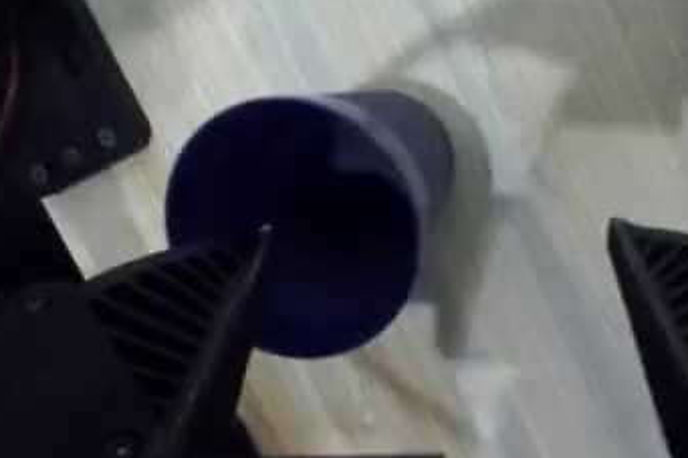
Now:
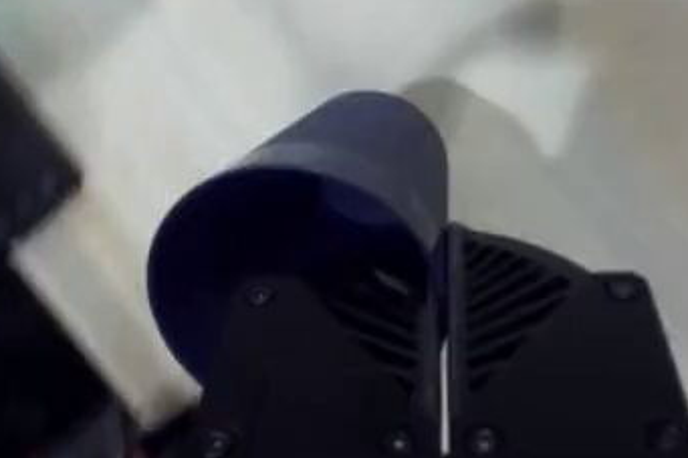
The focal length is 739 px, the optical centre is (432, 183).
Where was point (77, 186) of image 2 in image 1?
[143, 146]
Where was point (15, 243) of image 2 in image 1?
[47, 193]
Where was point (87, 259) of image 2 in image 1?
[131, 235]
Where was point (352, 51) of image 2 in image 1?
[512, 72]
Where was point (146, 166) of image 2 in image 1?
hidden
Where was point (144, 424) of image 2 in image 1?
hidden
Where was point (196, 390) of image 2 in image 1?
hidden
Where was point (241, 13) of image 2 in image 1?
out of view
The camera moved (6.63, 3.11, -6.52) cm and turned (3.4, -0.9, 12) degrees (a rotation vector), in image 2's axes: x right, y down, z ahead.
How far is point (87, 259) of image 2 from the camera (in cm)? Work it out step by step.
Same point in image 1: (131, 235)
Lens distortion: small
Corrected for the turn = (131, 235) rotated by (-3.4, 0.9, -12) degrees = (164, 339)
Disparity in y = 339 - 259 = 80 px
Pixels from centre = 339 - 183 = 156 px
Depth = (focal length * move down - pixels from centre * move ahead) / disparity = (739 * 3.11 - 156 * (-6.52)) / 80 = (2298.29 - (-1017.12)) / 80 = 3315.41 / 80 = 41.4 cm
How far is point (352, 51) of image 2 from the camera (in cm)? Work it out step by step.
Same point in image 1: (512, 72)
Lens distortion: small
Corrected for the turn = (512, 72) rotated by (-3.4, 0.9, -12) degrees = (503, 101)
Disparity in x = 503 - 352 = 151 px
Pixels from centre = 503 - 432 = 71 px
Depth = (focal length * move right - pixels from centre * move ahead) / disparity = (739 * 6.63 - 71 * (-6.52)) / 151 = (4899.57 - (-462.92)) / 151 = 5362.49 / 151 = 35.5 cm
